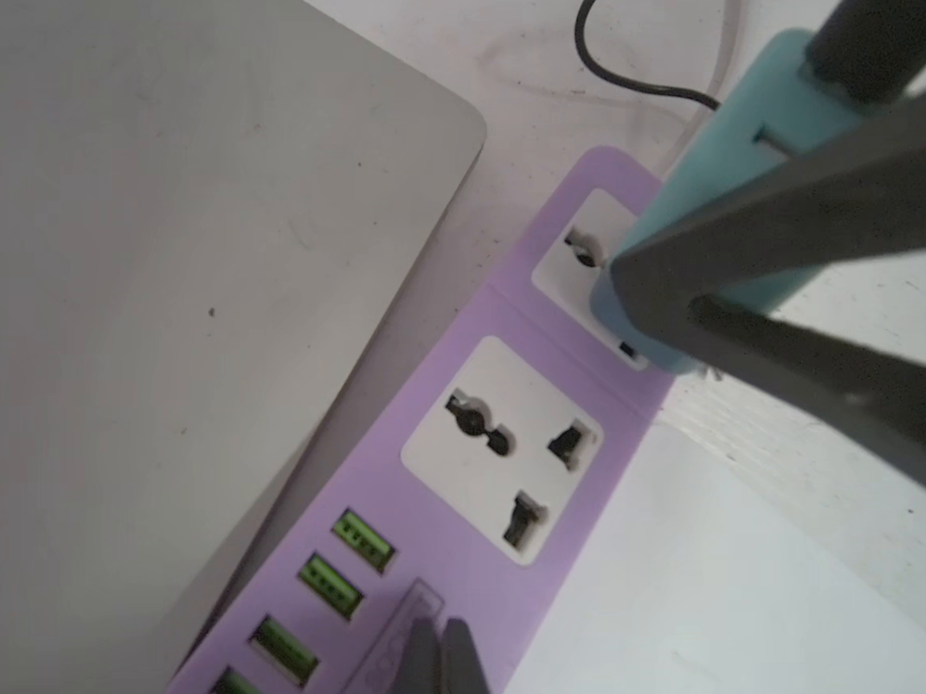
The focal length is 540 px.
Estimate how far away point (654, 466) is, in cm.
14.6
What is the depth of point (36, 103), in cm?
14.5
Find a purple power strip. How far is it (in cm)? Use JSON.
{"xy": [451, 575], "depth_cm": 10.0}
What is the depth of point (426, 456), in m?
0.11
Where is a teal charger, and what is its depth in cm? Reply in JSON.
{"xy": [783, 114], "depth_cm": 9.1}
